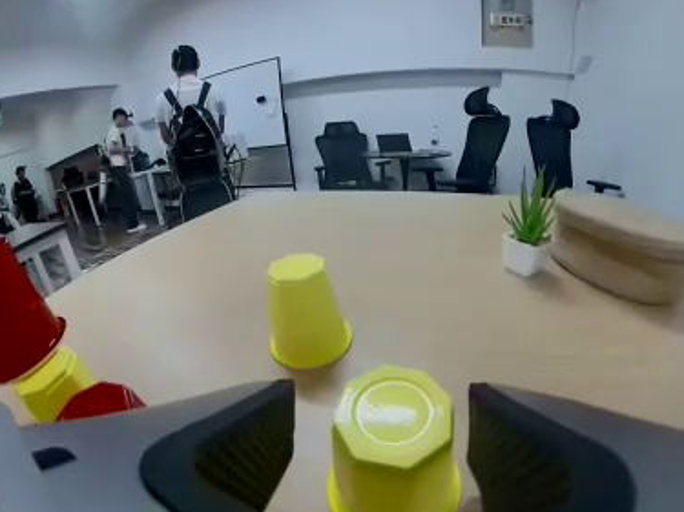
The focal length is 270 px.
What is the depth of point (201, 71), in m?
2.612
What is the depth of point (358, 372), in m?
0.203
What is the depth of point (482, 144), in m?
1.659
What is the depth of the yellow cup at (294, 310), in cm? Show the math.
Physical size ~ 5.3 cm
Edge pixels: (271, 312), (338, 309)
Size in the image = sqrt((338 - 271)**2 + (312 - 309)**2) = 67 px
Distance = focal length * physical size / size in the image = 270 * 5.3 / 67 = 21.4 cm
